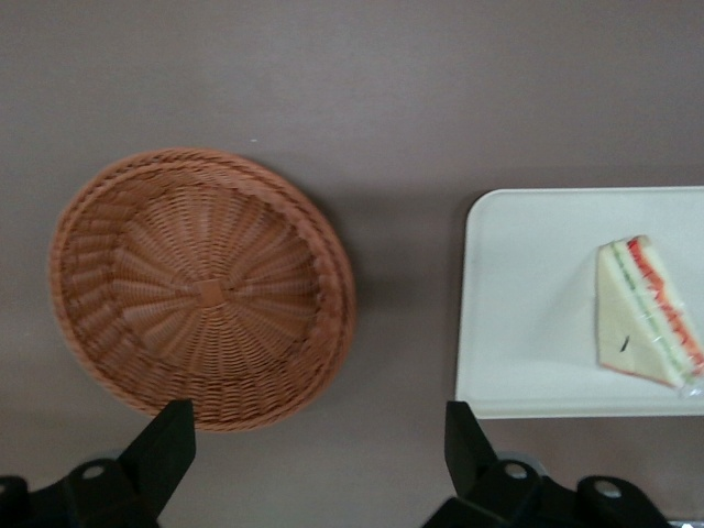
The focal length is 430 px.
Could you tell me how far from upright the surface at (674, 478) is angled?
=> 90 deg
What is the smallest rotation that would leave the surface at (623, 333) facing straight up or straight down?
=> 88 deg
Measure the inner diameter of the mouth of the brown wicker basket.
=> 27.2 cm
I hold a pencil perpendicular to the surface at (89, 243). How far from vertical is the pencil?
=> 58 deg
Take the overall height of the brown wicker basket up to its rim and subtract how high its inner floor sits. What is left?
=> 4.5 cm
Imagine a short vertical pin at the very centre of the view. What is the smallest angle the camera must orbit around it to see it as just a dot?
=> 17 deg
